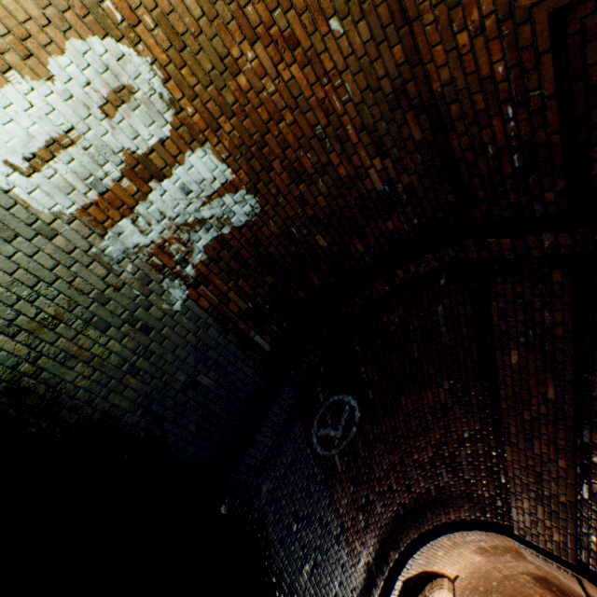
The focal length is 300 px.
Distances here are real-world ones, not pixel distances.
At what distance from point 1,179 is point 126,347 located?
5.17 feet

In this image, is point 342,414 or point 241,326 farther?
point 342,414

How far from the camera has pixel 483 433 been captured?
4906 mm

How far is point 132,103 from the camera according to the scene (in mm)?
2627

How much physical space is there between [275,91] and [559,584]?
40.8ft

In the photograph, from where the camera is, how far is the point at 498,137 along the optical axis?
268 cm

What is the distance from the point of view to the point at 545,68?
2.19m

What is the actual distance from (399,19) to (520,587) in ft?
49.1

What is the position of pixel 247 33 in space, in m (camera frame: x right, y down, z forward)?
(-0.45, -2.34, 2.64)

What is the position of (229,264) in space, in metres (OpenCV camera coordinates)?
(-0.78, -0.39, 3.41)

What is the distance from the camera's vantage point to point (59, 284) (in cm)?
246

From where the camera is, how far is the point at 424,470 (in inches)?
219

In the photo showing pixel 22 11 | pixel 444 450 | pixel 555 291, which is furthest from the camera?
pixel 444 450

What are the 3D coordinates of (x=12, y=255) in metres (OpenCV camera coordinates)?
(-2.17, -0.33, 2.27)

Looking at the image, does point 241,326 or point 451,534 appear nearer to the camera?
point 241,326

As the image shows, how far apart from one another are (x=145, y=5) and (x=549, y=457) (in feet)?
22.8

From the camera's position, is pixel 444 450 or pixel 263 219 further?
pixel 444 450

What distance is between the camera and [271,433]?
146 inches

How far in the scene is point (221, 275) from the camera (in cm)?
337

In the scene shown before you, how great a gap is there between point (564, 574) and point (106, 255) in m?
8.42

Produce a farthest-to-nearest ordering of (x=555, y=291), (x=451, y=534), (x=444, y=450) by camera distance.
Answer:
(x=451, y=534)
(x=444, y=450)
(x=555, y=291)

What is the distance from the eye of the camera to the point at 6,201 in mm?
2230

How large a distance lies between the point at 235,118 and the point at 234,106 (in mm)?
102
